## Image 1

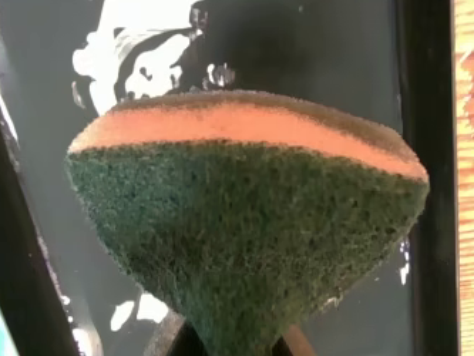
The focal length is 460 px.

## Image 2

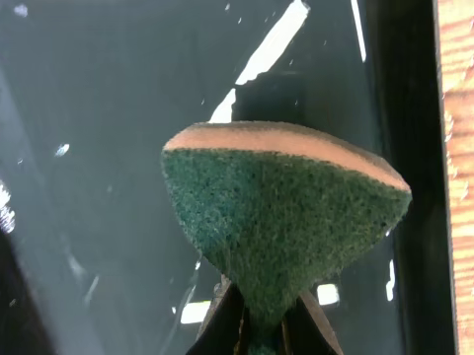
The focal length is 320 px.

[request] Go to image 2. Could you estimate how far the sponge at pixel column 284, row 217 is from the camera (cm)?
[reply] Estimated at 7.1 cm.
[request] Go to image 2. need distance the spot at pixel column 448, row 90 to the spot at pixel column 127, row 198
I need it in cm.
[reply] It comes to 14.5 cm.
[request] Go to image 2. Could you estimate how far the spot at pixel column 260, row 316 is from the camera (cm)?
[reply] 7.6 cm or so.
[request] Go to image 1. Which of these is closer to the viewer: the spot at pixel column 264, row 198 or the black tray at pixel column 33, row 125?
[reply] That would be the spot at pixel column 264, row 198.
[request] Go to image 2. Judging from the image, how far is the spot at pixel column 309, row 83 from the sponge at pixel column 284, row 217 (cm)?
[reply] Somewhere around 7.6 cm.
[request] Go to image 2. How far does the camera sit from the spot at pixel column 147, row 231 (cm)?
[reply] That's 14.7 cm.
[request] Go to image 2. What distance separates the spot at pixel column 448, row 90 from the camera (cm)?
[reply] Its depth is about 12.5 cm.
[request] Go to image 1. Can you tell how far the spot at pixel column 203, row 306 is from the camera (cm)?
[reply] Somewhere near 7.4 cm.
